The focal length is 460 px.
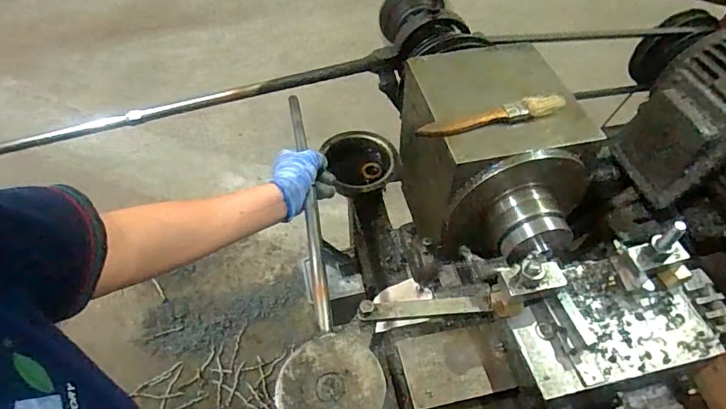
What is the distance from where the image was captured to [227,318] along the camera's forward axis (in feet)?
4.690

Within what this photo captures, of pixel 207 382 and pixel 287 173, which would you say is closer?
pixel 287 173

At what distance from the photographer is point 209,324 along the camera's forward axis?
1.412 meters

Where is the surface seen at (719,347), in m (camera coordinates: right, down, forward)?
(0.325, 0.130, 0.416)

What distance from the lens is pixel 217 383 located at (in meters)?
1.291

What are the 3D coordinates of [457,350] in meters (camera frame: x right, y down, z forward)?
(0.093, 0.145, 0.452)

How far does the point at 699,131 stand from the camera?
1.734ft

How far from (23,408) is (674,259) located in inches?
19.71

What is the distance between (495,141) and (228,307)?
1218mm

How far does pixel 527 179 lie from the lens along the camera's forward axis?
451mm

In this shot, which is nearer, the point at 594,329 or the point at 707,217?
the point at 594,329

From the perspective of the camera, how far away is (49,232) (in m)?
0.320

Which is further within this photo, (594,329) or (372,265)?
(372,265)

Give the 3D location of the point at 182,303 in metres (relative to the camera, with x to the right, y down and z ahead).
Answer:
(-0.576, 0.315, 1.456)

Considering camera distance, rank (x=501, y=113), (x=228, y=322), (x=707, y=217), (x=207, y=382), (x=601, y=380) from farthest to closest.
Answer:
(x=228, y=322), (x=207, y=382), (x=707, y=217), (x=501, y=113), (x=601, y=380)

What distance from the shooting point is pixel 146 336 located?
1375 mm

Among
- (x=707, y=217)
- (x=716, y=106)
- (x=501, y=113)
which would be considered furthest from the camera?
(x=707, y=217)

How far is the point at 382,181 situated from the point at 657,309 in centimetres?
41.7

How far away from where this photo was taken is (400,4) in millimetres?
698

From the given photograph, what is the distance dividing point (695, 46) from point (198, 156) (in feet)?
5.739

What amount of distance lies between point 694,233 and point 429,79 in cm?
42.1

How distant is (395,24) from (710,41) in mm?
431

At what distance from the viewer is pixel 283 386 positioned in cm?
42.4
